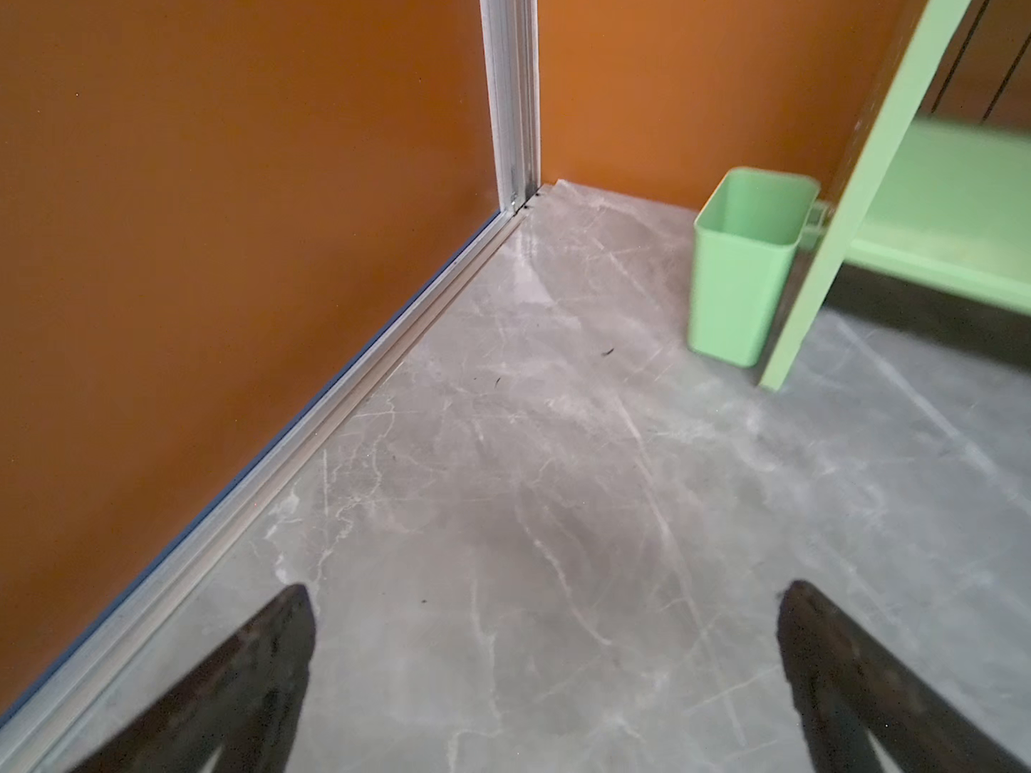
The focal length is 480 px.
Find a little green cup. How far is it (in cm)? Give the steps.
Location: (745, 265)
Endpoints: (695, 243), (786, 277)
Size in the image = √((786 - 695)² + (277 - 243)²) = 97 px
Real size ≈ 5.6 cm
Distance from the camera = focal length × real size / size in the image = 480 × 5.6 / 97 = 27.7 cm
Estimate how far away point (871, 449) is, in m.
0.308
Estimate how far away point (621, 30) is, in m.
0.455
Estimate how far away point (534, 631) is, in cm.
24.1
